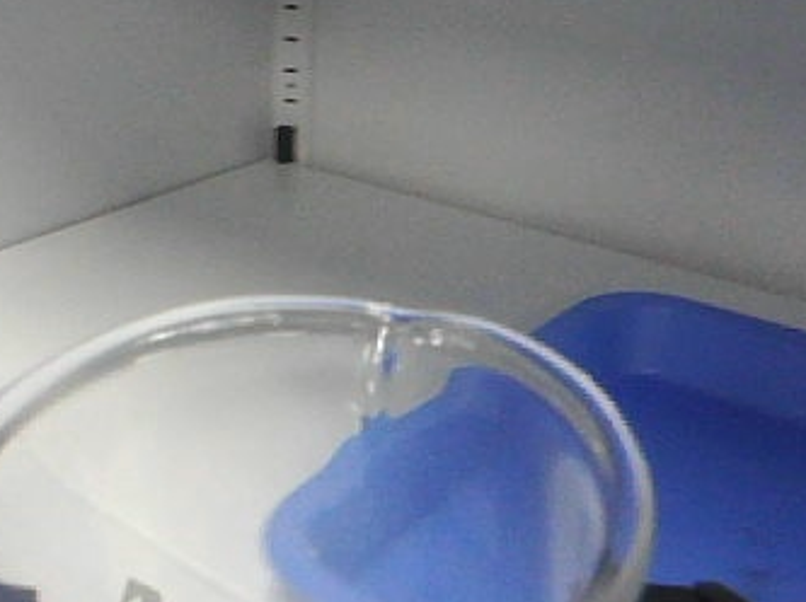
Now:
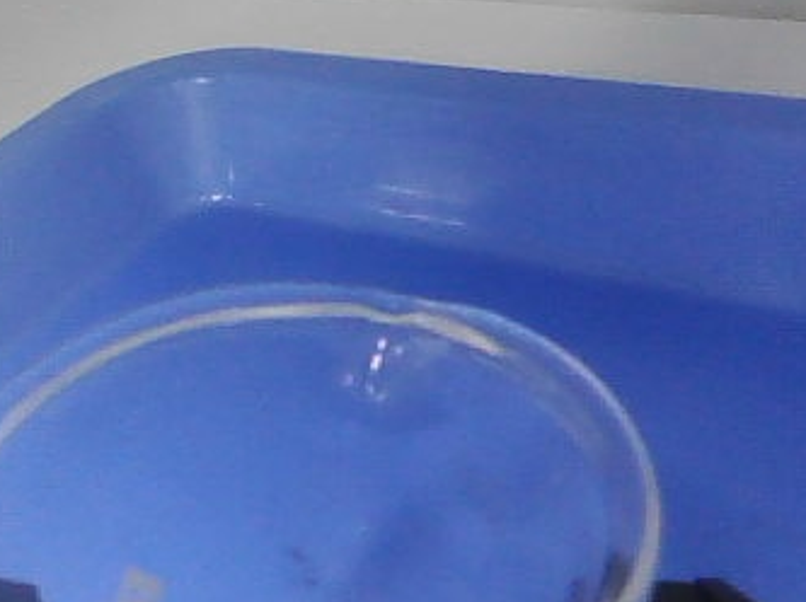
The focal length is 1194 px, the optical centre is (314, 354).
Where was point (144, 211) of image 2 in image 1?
[613, 369]
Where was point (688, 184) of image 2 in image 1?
out of view
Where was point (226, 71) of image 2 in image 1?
[667, 306]
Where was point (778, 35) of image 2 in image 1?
out of view
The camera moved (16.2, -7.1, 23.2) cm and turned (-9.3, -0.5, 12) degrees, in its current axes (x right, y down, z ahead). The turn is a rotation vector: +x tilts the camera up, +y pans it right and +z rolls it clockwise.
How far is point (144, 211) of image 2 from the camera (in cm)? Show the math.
Match in image 1: (613, 369)
Lens distortion: small
With the camera's turn undone = (613, 369) rotated by (9.3, 0.5, -12) degrees = (605, 110)
Parallax in x = 605 − 144 = 461 px
Pixels from centre = 605 − 314 = 291 px
Depth = (focal length × move right − pixels from centre × move ahead) / parallax = (1194 × 16.2 − 291 × 23.2) / 461 = (19342.8 − 6751.2) / 461 = 12591.6 / 461 = 27.3 cm
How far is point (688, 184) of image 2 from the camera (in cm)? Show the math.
Match in image 1: out of view, so can't triangulate
Depth by eye ≈ 22.5 cm
